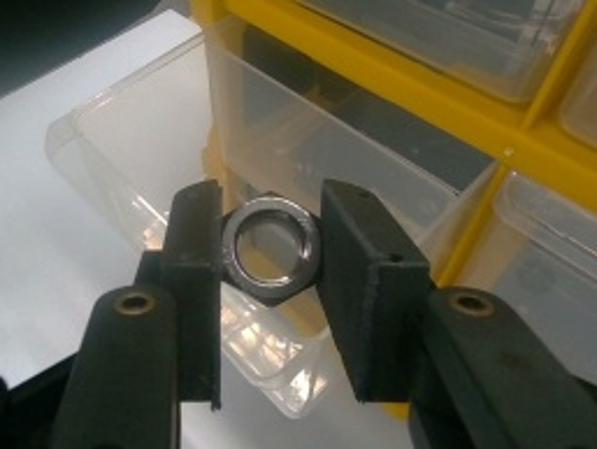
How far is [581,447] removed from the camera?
0.176ft

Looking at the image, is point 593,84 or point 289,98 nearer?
point 593,84

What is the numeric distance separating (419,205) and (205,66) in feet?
0.344

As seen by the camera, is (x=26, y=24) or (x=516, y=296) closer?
(x=516, y=296)

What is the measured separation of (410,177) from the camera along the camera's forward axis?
0.167m

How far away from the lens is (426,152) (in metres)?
0.187

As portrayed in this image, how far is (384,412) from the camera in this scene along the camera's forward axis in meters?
0.312

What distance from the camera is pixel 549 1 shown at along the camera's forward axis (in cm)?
12.7

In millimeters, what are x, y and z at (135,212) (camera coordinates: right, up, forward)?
(-51, 4, 153)

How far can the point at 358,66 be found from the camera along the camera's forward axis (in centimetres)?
17.0

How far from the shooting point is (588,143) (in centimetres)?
14.1

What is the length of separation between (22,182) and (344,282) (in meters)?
0.392

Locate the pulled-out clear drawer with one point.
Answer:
[128, 143]

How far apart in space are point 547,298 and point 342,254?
4.97 inches

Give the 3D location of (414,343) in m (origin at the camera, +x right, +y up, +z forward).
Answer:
(0.017, -0.018, 0.082)

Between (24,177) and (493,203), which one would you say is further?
(24,177)

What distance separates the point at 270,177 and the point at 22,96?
0.354 meters

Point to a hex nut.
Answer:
[270, 247]

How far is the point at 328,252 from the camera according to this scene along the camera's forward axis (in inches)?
3.90
